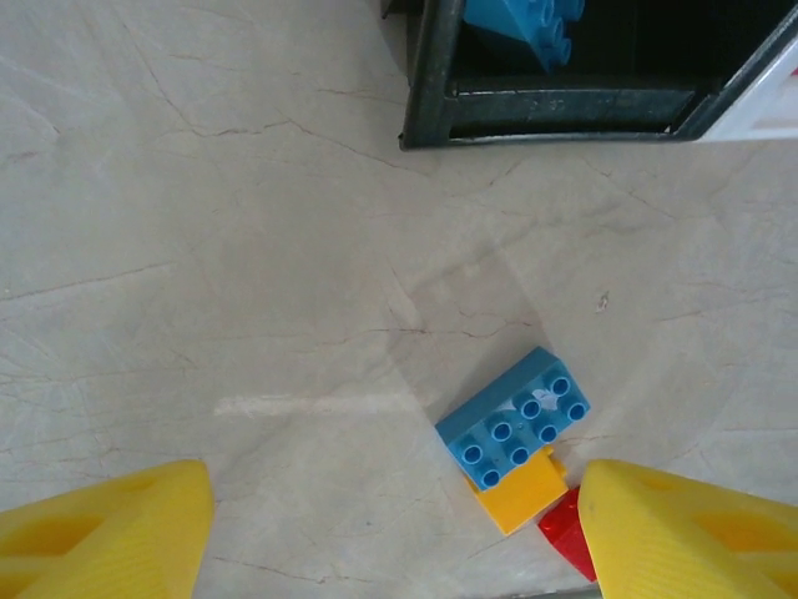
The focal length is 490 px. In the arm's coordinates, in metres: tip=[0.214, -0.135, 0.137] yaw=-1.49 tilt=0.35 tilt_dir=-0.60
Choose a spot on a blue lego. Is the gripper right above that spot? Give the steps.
Blue lego: pixel (533, 402)
Going straight down, the gripper lands at: (329, 332)
Gap right in the picture ≈ 0.086 m
Gap up in the picture ≈ -0.031 m
Picture right, in the arm's axes = (cos(yaw), sin(yaw)) = (cos(-1.49), sin(-1.49)) = (0.081, -0.997)
Picture up, in the arm's axes = (-sin(yaw), cos(yaw)) = (0.997, 0.081)
Move = gap right * picture right + gap up * picture up = 0.086 * (0.081, -0.997) + (-0.031) * (0.997, 0.081) = (-0.024, -0.088) m
Goal = tip + move = (0.214, -0.135) + (-0.024, -0.088) = (0.190, -0.223) m
Length of the move = sqrt((-0.024)^2 + (-0.088)^2) = 0.091 m
Lined up (within 0.02 m)? 0.091 >= 0.02, so no
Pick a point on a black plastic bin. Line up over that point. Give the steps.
Black plastic bin: pixel (682, 77)
Going straight down, the gripper lands at: (329, 332)
Gap right in the picture ≈ 0.120 m
Gap up in the picture ≈ 0.097 m
Picture right, in the arm's axes = (cos(yaw), sin(yaw)) = (cos(-1.49), sin(-1.49)) = (0.081, -0.997)
Picture up, in the arm's axes = (-sin(yaw), cos(yaw)) = (0.997, 0.081)
Move = gap right * picture right + gap up * picture up = 0.120 * (0.081, -0.997) + 0.097 * (0.997, 0.081) = (0.106, -0.112) m
Goal = tip + move = (0.214, -0.135) + (0.106, -0.112) = (0.320, -0.247) m
Length of the move = sqrt(0.106^2 + (-0.112)^2) = 0.154 m
Lined up before the move (within 0.02 m)? 0.154 >= 0.02, so no
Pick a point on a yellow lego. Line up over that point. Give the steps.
Yellow lego: pixel (533, 486)
Going straight down, the gripper lands at: (329, 332)
Gap right in the picture ≈ 0.091 m
Gap up in the picture ≈ -0.076 m
Picture right, in the arm's axes = (cos(yaw), sin(yaw)) = (cos(-1.49), sin(-1.49)) = (0.081, -0.997)
Picture up, in the arm's axes = (-sin(yaw), cos(yaw)) = (0.997, 0.081)
Move = gap right * picture right + gap up * picture up = 0.091 * (0.081, -0.997) + (-0.076) * (0.997, 0.081) = (-0.068, -0.097) m
Goal = tip + move = (0.214, -0.135) + (-0.068, -0.097) = (0.146, -0.232) m
Length of the move = sqrt((-0.068)^2 + (-0.097)^2) = 0.118 m
Lined up before the move (within 0.02 m)? 0.118 >= 0.02, so no
